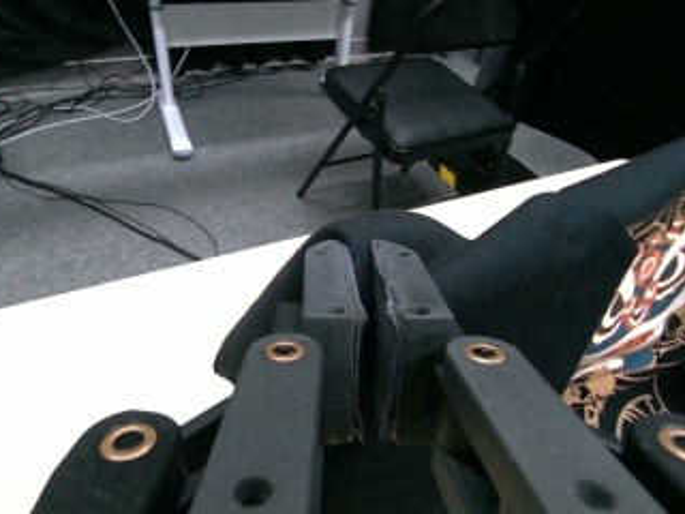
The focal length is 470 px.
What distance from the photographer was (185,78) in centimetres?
204.3

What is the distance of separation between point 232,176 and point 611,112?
113.5 cm

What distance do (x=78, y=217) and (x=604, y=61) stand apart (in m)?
1.513

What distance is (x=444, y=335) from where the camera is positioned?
0.079m

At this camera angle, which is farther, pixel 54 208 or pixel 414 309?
pixel 54 208

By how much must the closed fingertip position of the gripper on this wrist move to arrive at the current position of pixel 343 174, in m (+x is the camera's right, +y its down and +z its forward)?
(-0.002, -0.303, 1.555)

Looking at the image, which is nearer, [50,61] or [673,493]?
[673,493]

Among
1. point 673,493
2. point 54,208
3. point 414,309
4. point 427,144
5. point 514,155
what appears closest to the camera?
point 673,493

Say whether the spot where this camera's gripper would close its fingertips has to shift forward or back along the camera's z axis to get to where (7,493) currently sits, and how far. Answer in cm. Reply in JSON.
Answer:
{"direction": "forward", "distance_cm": 14.5}

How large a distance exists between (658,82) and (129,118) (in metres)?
1.719

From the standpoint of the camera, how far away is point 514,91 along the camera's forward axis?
1187 millimetres

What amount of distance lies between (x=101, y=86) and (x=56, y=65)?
7.03 inches

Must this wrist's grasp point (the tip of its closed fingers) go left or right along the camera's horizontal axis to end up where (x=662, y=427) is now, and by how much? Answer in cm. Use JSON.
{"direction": "right", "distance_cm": 3.6}

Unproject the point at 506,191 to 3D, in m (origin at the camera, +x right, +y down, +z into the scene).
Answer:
(0.192, -0.077, 0.558)

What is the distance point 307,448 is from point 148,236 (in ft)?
4.579

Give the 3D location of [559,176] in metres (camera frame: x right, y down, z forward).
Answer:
(0.272, -0.101, 0.597)

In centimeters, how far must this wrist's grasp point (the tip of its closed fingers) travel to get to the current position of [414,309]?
3.4

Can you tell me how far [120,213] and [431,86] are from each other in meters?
0.982

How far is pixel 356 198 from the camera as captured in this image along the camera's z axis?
1.581 m

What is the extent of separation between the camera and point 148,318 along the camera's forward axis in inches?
14.29

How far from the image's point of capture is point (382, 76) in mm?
983

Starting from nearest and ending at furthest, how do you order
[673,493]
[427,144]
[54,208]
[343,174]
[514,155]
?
1. [673,493]
2. [427,144]
3. [54,208]
4. [343,174]
5. [514,155]

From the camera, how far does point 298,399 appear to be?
0.060 metres

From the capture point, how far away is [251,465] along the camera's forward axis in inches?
1.96

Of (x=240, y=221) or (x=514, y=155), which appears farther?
(x=514, y=155)

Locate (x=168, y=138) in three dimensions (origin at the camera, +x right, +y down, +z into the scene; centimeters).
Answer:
(-65.9, -44.8, 171.7)

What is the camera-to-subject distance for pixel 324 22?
6.556 ft
